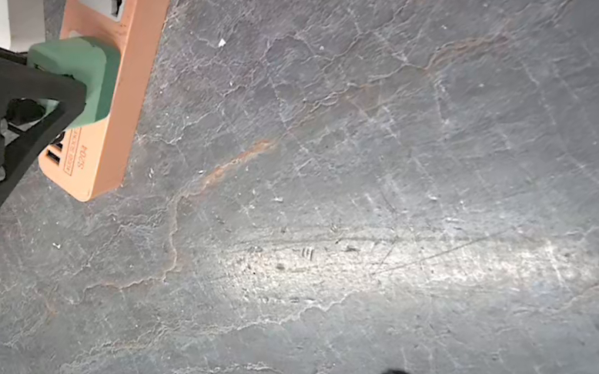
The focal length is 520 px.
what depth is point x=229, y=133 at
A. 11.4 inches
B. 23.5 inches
A
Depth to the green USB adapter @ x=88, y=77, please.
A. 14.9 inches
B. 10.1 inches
B
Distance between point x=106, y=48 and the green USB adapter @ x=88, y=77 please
0.8 inches
